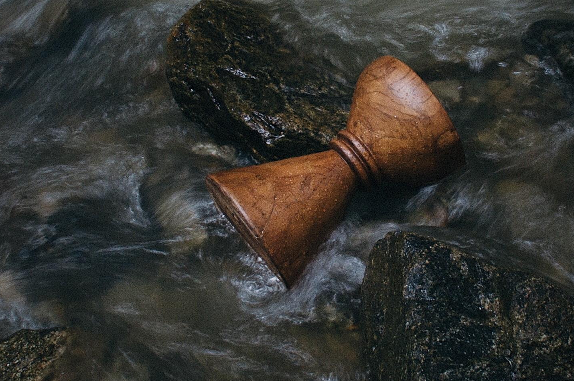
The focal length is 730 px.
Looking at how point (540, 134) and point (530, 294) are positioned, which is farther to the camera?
point (540, 134)

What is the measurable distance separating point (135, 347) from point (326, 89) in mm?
1381

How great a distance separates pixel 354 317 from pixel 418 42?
158cm

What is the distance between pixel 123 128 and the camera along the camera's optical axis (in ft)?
11.9

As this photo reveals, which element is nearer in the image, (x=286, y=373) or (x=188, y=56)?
(x=286, y=373)

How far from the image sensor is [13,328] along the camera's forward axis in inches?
111

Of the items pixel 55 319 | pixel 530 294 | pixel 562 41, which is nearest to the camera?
pixel 530 294

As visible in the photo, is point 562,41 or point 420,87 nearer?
point 420,87

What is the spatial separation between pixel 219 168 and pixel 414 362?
141cm

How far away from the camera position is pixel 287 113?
3115mm

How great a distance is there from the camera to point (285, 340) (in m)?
2.77

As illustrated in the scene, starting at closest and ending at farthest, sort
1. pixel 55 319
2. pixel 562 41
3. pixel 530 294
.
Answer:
pixel 530 294 → pixel 55 319 → pixel 562 41

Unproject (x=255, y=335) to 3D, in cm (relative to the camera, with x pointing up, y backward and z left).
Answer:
(-55, -280, 12)

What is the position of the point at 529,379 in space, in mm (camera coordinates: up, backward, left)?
(-579, -2240, -745)

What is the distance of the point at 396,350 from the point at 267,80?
138cm

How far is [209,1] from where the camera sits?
3.53 meters

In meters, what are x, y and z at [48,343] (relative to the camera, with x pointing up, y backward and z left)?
(-0.54, -2.64, 0.84)

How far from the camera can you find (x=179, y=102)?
11.3 feet

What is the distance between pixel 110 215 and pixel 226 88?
0.75m

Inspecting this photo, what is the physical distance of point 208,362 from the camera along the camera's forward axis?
2747 millimetres

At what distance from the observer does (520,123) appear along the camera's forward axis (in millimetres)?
3216

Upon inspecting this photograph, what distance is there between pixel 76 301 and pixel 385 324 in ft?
3.95

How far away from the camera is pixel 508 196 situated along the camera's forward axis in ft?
9.85
